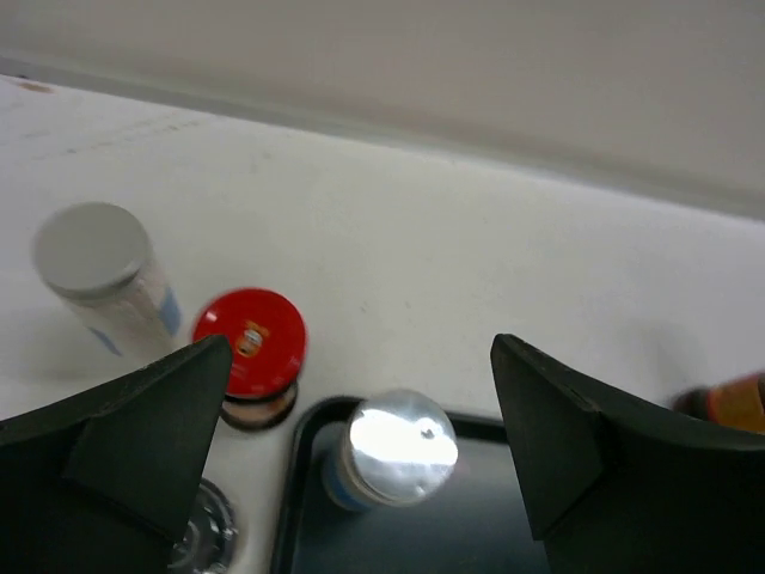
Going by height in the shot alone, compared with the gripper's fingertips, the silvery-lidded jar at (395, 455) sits lower.
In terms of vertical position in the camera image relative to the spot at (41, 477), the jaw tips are further up.
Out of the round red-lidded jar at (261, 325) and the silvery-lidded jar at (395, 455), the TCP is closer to the silvery-lidded jar.
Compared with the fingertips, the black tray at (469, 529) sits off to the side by 82 mm to the right.
